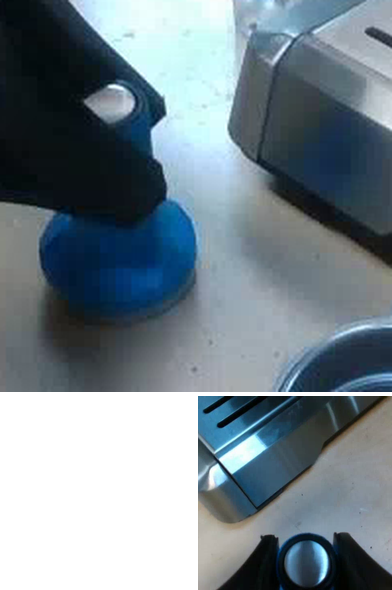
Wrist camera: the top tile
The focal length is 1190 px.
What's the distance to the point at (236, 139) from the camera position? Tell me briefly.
Around 41.1 cm.
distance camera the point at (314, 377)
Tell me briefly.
I'd estimate 28.0 cm.
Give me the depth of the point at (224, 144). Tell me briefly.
44.0 cm from the camera.
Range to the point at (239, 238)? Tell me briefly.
Somewhere near 40.2 cm.
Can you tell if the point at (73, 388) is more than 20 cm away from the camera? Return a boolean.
true
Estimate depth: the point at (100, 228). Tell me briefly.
36.4 cm or so.
